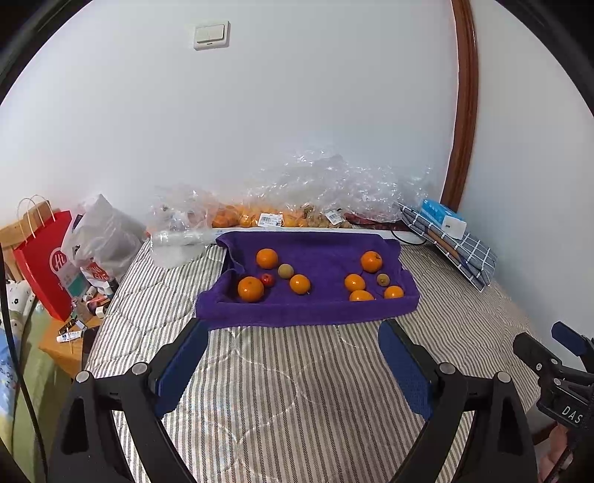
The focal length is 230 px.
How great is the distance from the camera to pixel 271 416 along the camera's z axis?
8.35 inches

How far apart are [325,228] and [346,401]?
36.7 centimetres

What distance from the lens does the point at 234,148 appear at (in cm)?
53.0

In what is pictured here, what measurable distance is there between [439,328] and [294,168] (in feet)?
1.66

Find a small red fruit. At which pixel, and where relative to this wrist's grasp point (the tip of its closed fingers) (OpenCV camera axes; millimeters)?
[266,279], offset (-44, 3, 247)

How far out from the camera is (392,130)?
55.4cm

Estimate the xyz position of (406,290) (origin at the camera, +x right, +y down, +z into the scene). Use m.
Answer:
(0.202, 0.059, 0.367)

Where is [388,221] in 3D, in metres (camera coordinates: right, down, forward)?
(0.233, -0.086, 0.518)

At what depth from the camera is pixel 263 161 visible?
56.1 cm

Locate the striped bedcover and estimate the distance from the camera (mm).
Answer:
[297,390], 243 mm

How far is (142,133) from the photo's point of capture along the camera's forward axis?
1.468 feet

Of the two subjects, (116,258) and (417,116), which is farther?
(417,116)

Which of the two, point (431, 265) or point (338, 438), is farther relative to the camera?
point (431, 265)

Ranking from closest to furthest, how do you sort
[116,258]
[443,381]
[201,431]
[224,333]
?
[443,381] → [201,431] → [224,333] → [116,258]

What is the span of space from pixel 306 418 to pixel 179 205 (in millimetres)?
419

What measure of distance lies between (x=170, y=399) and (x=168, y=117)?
24.66 inches

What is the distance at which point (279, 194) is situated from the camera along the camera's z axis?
575 mm

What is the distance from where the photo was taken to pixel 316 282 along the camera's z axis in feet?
1.32

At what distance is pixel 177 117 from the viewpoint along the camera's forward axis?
451mm
